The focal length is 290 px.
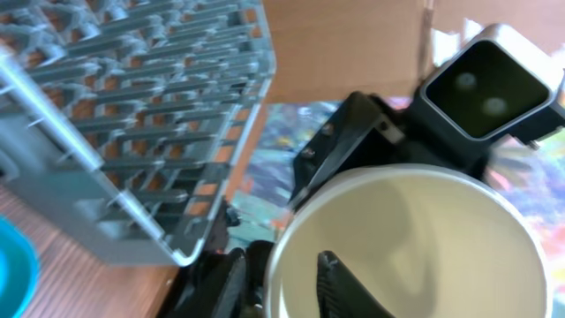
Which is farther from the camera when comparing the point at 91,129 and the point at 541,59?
the point at 91,129

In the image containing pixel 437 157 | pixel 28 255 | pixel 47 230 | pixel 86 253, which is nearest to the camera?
pixel 437 157

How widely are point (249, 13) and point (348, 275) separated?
60.5 centimetres

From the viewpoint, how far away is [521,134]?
142 mm

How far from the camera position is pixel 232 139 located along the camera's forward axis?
471mm

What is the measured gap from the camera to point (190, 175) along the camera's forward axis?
1.375 ft

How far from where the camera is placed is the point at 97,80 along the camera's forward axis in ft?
1.037

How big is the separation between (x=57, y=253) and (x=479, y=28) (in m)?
0.838

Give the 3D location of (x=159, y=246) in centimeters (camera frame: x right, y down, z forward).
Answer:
(-12.2, 8.6, 28.2)

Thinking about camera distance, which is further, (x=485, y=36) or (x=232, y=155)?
(x=232, y=155)

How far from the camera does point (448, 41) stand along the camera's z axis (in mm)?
656

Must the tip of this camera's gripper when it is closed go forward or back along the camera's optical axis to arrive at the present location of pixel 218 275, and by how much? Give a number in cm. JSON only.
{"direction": "back", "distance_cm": 2.3}

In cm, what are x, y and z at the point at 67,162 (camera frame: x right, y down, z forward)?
(-16.3, 0.2, 21.5)

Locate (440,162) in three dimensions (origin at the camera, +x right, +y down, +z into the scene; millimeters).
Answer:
(93, 2, 168)

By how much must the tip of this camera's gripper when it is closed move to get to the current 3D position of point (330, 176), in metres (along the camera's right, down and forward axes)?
(0.024, -0.026, 0.043)

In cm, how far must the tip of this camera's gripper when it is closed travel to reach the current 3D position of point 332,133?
8.7

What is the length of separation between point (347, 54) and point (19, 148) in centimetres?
68.0

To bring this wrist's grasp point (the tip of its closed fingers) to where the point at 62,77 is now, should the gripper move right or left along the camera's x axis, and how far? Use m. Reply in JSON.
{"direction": "left", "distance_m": 0.175}

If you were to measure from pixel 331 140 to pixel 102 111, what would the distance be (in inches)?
11.35

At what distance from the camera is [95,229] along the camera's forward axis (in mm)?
270

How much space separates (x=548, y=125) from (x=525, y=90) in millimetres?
21

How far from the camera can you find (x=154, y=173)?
391mm

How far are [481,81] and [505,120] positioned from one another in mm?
24

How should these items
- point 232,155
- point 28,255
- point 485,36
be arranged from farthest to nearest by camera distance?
point 232,155
point 28,255
point 485,36

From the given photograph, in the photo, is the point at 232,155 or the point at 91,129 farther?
the point at 232,155

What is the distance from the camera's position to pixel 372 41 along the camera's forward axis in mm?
693

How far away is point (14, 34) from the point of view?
23.8 centimetres
